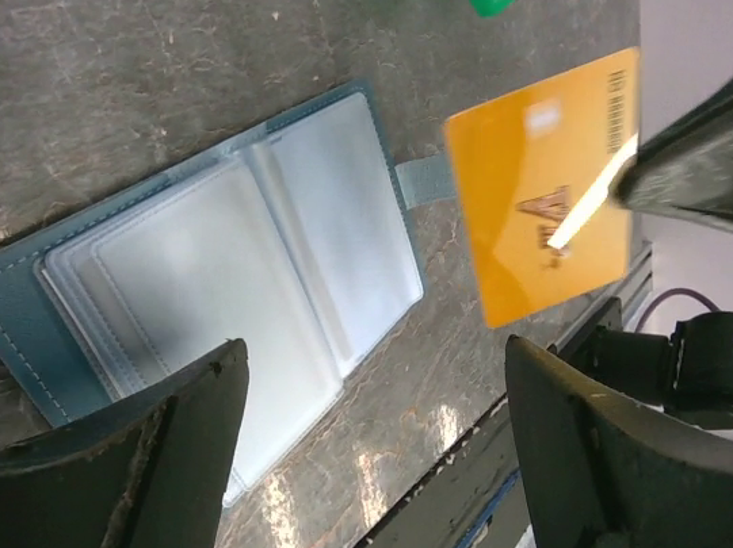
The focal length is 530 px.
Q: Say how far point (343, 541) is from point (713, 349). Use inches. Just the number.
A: 12.9
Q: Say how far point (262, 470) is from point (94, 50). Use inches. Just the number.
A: 5.4
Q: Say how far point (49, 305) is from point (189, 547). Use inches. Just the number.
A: 2.6
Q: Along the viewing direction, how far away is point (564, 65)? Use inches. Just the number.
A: 16.3
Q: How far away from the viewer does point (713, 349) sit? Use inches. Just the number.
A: 15.5
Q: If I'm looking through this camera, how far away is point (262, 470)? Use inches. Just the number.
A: 7.1
